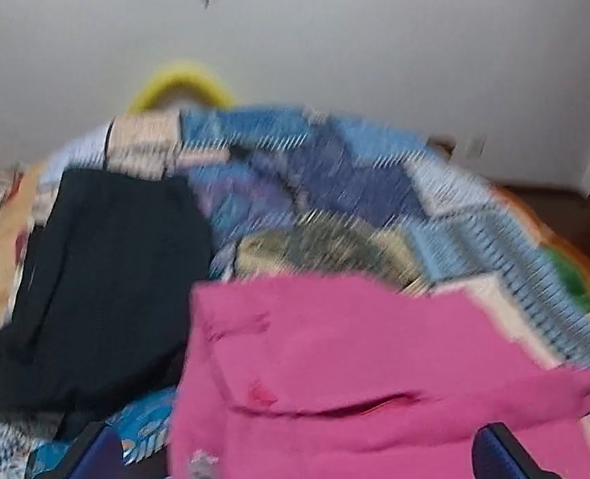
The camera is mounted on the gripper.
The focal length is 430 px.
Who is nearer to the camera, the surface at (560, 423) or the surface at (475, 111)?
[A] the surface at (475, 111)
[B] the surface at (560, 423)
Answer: B
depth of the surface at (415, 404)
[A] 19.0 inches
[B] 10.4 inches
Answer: B
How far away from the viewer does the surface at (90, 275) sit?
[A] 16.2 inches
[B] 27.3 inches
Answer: A
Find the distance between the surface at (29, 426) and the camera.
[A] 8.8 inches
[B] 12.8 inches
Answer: B
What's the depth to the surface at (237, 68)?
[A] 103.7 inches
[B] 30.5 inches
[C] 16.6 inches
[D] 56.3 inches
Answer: D
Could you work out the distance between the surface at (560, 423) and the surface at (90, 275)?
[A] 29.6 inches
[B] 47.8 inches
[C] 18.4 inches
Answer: C
